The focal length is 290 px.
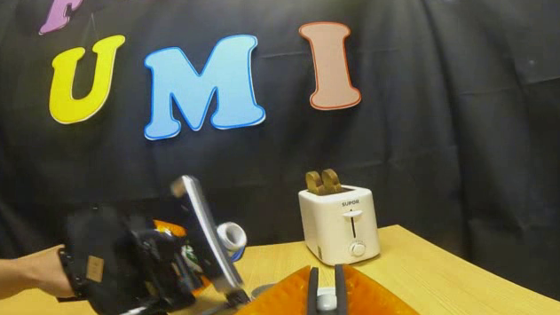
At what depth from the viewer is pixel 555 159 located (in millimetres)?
357

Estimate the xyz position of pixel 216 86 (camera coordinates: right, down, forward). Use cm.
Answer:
(-18.4, -22.6, 77.2)

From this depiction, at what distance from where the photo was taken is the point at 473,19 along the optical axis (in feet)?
1.73

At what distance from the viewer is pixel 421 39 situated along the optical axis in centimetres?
70.7

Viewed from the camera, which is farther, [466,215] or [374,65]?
[374,65]

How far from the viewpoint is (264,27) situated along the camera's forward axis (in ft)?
2.61

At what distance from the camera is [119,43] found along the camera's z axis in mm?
768

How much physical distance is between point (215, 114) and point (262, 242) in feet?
1.39

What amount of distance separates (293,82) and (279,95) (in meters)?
0.06

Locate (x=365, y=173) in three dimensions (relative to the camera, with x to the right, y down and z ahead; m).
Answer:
(0.239, 0.053, 0.773)

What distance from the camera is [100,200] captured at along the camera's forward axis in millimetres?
740

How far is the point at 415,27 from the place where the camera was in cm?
72.1

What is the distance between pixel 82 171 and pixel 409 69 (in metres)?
1.06

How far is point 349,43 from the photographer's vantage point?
0.80m

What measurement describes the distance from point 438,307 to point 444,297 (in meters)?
0.03

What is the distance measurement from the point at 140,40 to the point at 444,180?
1044mm

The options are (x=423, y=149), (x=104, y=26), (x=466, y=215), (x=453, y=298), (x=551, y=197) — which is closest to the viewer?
(x=453, y=298)

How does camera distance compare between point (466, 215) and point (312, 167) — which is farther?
point (312, 167)

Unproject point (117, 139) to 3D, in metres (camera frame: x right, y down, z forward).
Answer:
(-0.491, -0.053, 0.748)

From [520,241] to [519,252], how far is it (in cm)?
2.9

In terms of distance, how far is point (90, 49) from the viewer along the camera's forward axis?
753 millimetres

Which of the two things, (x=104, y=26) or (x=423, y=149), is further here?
(x=104, y=26)

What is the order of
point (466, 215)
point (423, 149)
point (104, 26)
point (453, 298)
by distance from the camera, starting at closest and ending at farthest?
point (453, 298) → point (466, 215) → point (423, 149) → point (104, 26)
